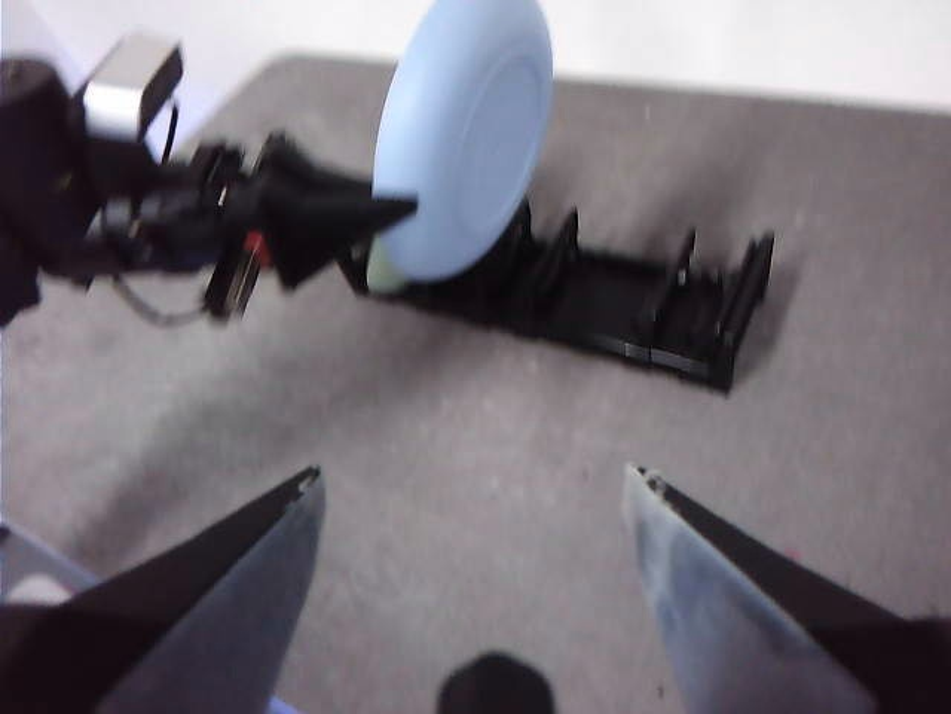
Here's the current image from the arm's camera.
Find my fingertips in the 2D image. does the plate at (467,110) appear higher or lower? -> Higher
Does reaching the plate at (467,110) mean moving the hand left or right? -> Left
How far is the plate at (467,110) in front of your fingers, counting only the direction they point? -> 33 centimeters
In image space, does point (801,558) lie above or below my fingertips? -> Below
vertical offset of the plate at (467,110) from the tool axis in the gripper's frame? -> Up by 6 centimeters
